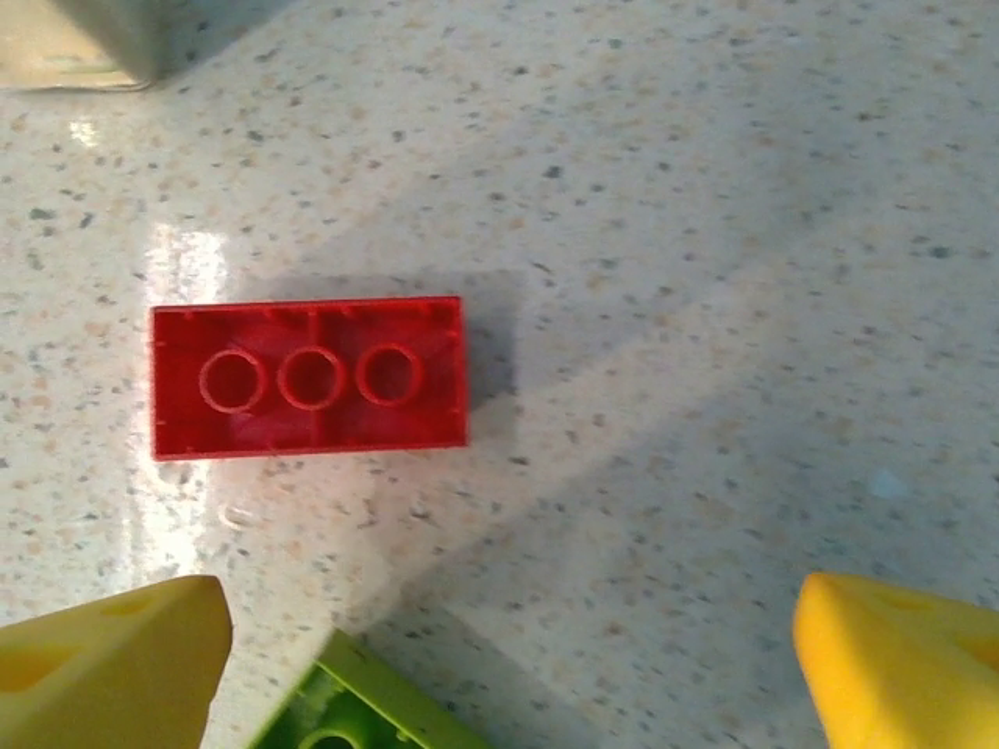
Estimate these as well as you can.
**Question:** A caption banner slides in from one edge of the photo. From which edge, top or bottom, must it come to cover the small lime green plastic brick at (351, 702) before the red lego at (261, 378)?
**Answer:** bottom

**Question:** Suppose the red lego at (261, 378) was the goal and the gripper had been traveling to the right as the camera sees it. Has it overshot or stopped short?
**Answer:** overshot

**Question:** Pushing the red lego at (261, 378) leftward: does that bring it nearer the image centre?
**Answer:** no

